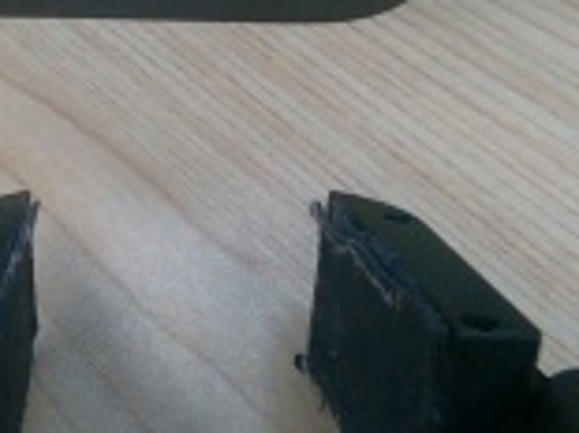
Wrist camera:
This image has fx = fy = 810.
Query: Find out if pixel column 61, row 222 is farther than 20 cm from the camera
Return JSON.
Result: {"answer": false}
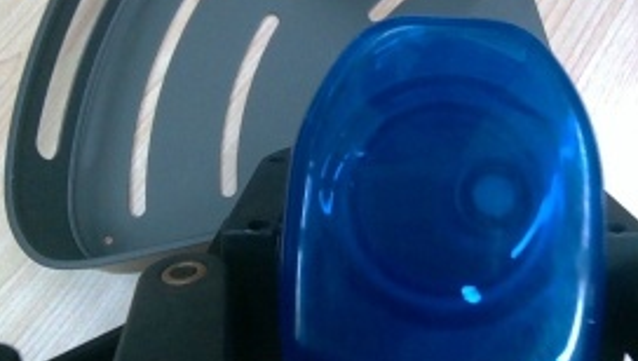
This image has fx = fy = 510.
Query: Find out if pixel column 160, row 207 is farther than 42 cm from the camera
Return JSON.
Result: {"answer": false}
